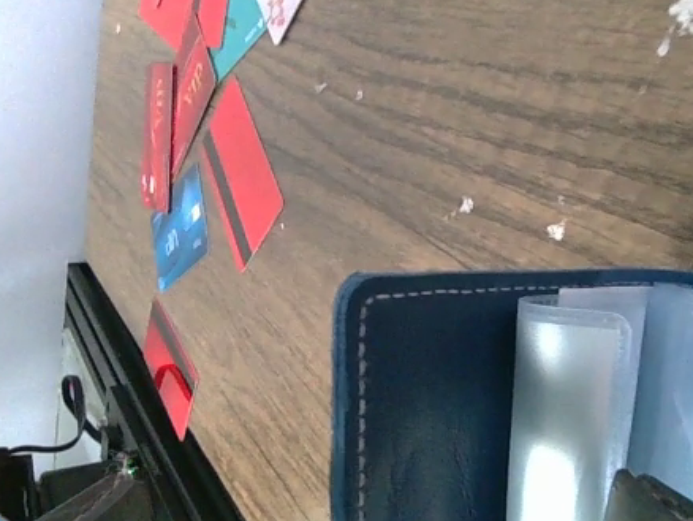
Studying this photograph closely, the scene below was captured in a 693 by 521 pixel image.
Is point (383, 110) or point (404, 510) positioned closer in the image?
point (404, 510)

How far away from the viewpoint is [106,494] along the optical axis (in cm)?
8.5

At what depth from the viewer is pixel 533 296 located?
10.4 cm

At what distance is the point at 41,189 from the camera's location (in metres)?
0.605

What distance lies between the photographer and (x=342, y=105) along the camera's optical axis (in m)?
0.236

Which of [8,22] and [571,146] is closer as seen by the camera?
[571,146]

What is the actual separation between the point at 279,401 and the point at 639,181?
0.620 ft

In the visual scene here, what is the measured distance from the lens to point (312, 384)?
0.838 feet

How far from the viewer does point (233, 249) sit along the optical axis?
0.315 metres

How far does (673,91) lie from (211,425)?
0.941 feet

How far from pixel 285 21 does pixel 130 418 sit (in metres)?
0.305

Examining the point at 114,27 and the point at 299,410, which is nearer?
the point at 299,410

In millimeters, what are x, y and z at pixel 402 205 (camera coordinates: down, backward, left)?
(-18, -207, -19)

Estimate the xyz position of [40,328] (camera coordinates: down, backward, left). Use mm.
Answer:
(72, -659, 324)

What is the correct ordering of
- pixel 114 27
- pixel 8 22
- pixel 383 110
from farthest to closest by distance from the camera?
pixel 8 22
pixel 114 27
pixel 383 110

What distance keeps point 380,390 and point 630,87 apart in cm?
9.7

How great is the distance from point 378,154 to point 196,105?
0.168m

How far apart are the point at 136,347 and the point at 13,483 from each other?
0.141 m

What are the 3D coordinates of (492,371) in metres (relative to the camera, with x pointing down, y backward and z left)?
(0.019, -0.103, -0.025)

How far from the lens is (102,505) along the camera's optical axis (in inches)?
3.23

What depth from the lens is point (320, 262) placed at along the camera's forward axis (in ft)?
0.819

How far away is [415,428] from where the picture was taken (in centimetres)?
9.7

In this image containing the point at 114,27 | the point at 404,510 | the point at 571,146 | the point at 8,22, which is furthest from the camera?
the point at 8,22
